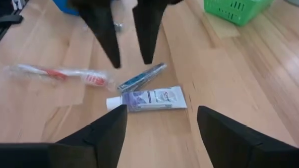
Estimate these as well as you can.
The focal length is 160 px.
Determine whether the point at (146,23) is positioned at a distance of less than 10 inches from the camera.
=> yes
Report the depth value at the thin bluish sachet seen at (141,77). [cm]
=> 24.0
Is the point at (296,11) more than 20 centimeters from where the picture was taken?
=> yes
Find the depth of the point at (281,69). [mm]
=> 242
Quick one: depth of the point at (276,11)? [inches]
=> 13.0
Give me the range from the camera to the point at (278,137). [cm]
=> 18.4
